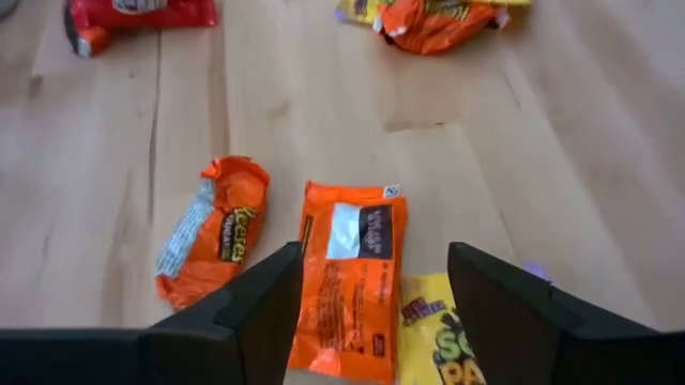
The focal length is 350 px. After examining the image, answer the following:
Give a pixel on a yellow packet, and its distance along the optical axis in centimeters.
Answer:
(444, 337), 13.6 centimeters

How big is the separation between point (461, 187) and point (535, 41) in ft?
0.379

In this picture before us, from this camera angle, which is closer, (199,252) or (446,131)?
(199,252)

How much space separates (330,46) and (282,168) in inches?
3.62

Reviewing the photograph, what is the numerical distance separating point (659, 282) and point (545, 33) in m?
0.155

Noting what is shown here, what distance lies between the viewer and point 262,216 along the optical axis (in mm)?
170

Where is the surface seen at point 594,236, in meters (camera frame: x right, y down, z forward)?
(0.118, 0.019, 0.162)

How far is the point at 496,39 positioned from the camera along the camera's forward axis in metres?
0.217

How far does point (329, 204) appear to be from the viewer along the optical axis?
0.547 feet

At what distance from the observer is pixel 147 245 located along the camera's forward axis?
0.174 m

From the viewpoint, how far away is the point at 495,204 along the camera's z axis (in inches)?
6.76

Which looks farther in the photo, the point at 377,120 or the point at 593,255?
the point at 377,120

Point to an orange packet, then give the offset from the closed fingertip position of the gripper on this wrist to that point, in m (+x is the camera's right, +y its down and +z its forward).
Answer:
[348,279], offset (-0.009, 0.016, 0.036)

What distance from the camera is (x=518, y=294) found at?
0.071 metres

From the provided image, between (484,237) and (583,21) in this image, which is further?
(583,21)

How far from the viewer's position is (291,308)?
0.090m

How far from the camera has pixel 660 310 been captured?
0.148m

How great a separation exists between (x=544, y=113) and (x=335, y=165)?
0.120 meters

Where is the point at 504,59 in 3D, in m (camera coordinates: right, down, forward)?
(0.097, -0.083, 0.209)
